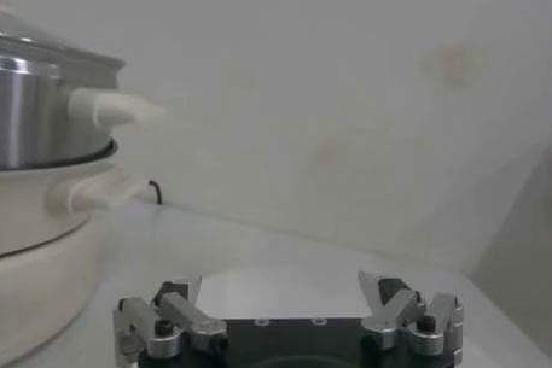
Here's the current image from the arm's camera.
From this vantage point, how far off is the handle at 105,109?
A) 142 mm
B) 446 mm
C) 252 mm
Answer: C
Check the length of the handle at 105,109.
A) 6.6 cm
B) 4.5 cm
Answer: A
